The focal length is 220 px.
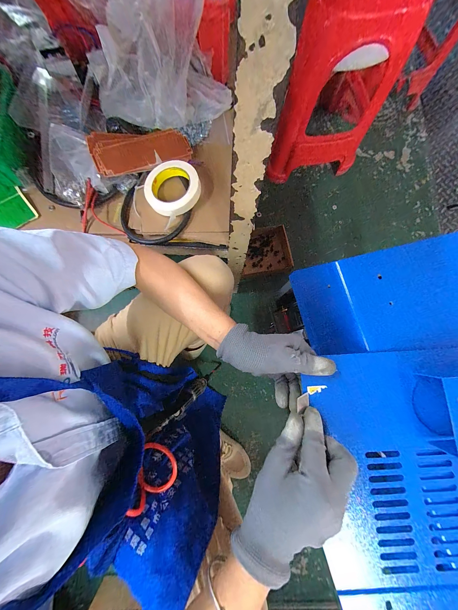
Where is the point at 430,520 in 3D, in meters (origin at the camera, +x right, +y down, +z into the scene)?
(0.234, 0.251, 0.250)

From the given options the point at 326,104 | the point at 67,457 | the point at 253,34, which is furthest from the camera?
the point at 326,104

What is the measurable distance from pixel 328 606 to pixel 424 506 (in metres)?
0.713

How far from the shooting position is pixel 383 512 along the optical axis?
251 millimetres

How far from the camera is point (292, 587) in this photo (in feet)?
2.087

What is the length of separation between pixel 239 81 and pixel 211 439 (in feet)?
2.250

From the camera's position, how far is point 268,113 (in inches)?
7.13

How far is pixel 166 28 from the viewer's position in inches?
16.29

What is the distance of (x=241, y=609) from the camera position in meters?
0.197

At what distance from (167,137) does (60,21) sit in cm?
38.3

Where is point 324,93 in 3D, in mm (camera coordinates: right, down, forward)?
(360, -794, 810)

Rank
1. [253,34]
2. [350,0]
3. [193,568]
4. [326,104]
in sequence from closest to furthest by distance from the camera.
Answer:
[253,34] < [193,568] < [350,0] < [326,104]

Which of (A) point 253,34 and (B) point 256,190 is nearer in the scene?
(A) point 253,34

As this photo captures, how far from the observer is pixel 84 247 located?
0.246 m

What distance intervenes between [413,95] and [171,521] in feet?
5.346

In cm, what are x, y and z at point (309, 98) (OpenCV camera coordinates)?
(22.7, -58.4, 60.9)

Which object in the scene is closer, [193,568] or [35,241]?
[35,241]

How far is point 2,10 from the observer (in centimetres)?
45.3

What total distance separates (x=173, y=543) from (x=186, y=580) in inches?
1.80

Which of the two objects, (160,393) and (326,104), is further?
(326,104)

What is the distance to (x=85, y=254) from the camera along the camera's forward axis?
0.796 ft

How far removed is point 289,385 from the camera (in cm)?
29.7

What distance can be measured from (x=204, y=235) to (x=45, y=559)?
45.3 centimetres
